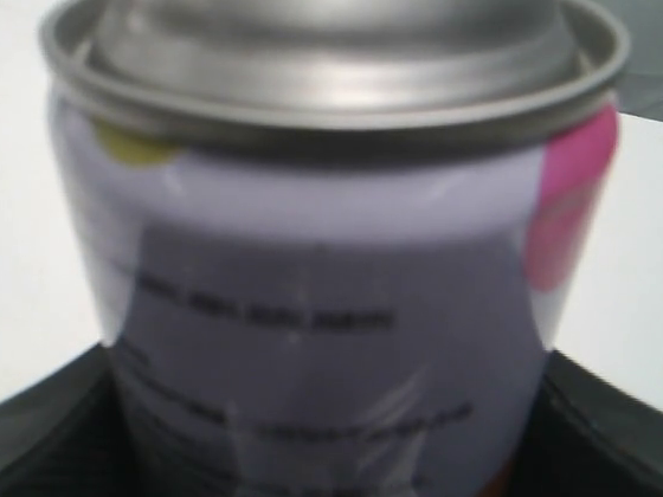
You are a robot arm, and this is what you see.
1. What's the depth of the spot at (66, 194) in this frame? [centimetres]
25.2 centimetres
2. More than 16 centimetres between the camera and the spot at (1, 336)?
yes
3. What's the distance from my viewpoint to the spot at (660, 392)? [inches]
7.6 inches
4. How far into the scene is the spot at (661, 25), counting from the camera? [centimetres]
53.6 centimetres
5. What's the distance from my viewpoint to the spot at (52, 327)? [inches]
8.6 inches
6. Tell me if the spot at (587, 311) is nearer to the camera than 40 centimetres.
yes
